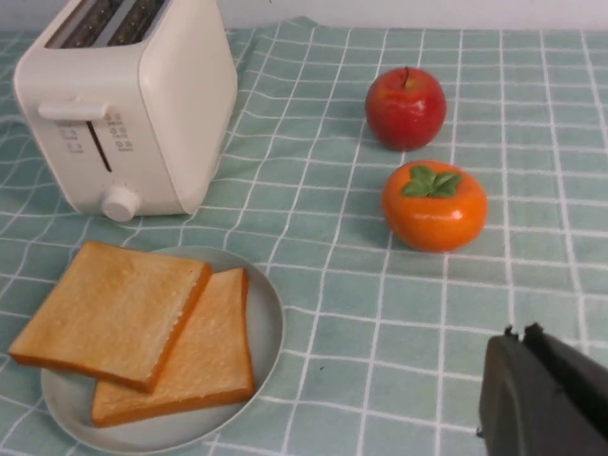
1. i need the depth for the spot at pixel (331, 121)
That's 0.647 meters.
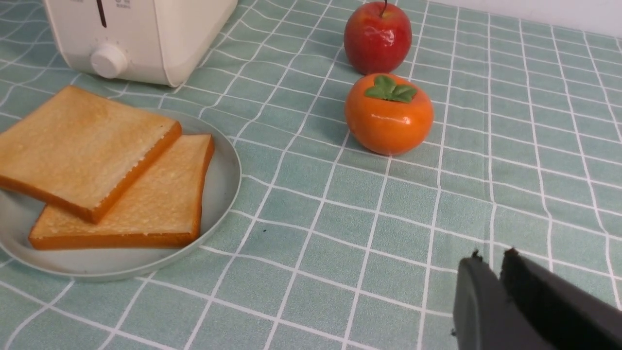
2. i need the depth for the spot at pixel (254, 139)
That's 0.425 meters.
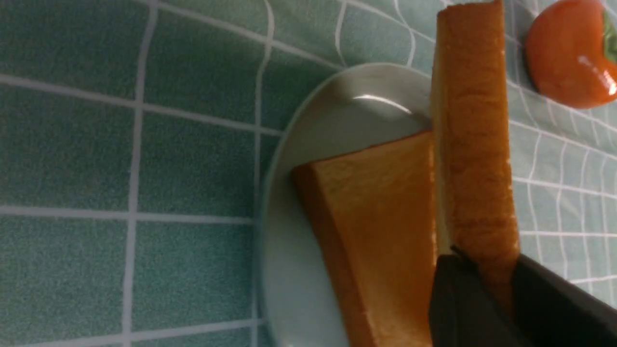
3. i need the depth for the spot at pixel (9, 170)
That's 0.128 meters.
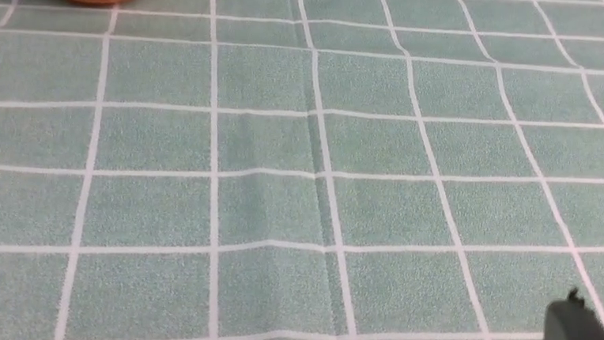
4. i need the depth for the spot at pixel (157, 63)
That's 0.339 meters.
